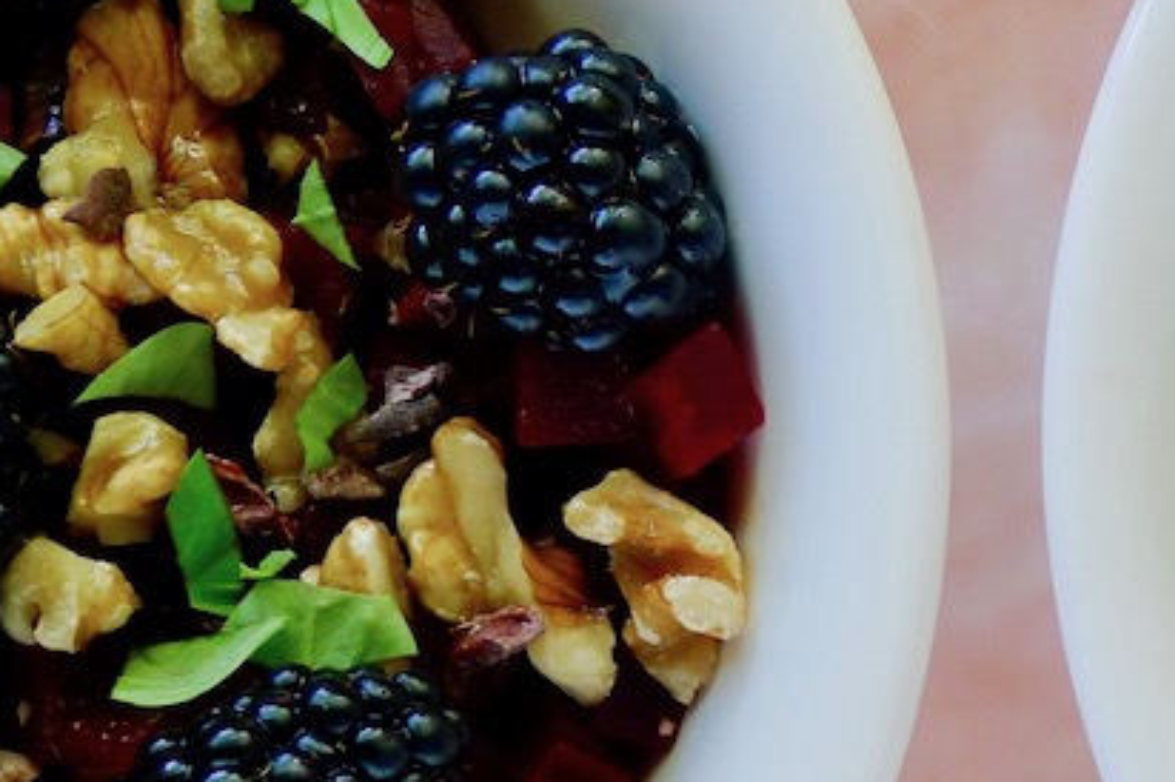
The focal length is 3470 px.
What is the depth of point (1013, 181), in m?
0.285
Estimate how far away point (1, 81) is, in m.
0.249
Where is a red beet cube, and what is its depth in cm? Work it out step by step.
Pixel: (697, 400)
Opposite edges: (668, 475), (725, 329)
Apparent span = √((725 − 668)² + (475 − 329)²) = 157 px
True span ≈ 1.1 cm
Depth = focal length × true span / apparent span = 3470 × 1.1 / 157 = 24.3 cm
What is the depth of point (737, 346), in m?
0.248
